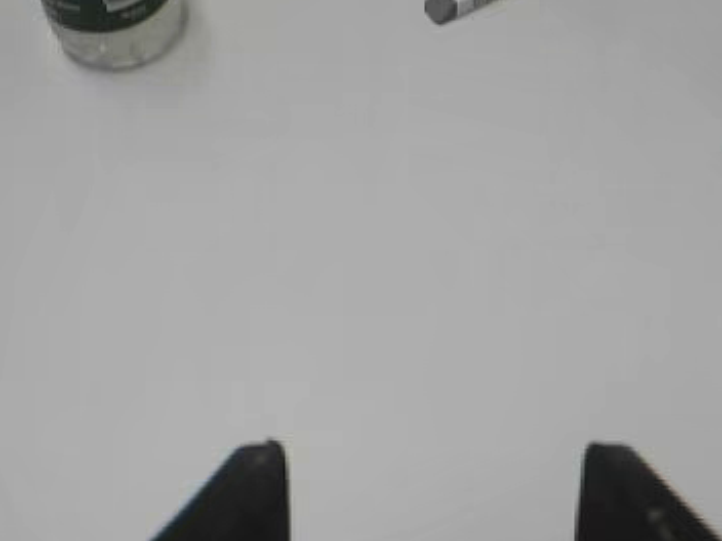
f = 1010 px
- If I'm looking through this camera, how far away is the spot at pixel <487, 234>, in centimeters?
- 40.7cm
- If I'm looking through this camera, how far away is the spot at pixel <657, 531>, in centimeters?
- 9.4cm
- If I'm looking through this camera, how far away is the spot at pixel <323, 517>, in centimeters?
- 34.9cm
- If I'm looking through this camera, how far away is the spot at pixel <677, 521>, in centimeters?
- 9.6cm
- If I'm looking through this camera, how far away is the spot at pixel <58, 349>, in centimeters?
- 38.8cm
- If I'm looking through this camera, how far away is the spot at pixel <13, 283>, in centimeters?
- 40.4cm
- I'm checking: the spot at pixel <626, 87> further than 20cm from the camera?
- yes
